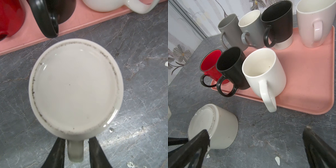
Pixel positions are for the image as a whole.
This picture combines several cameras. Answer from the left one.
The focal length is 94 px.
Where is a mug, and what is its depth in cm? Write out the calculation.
Pixel: (74, 87)
Endpoints: (45, 128), (106, 50)
Size in the image = √((106 - 45)² + (128 - 50)²) = 99 px
Actual size ≈ 7.7 cm
Distance from the camera = focal length · actual size / size in the image = 94 · 7.7 / 99 = 7.3 cm
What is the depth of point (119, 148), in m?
0.14
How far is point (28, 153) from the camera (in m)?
0.15
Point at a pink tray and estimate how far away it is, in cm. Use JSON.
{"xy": [26, 43], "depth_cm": 15.5}
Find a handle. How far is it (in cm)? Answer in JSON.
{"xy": [75, 151], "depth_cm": 8.0}
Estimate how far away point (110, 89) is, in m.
0.07
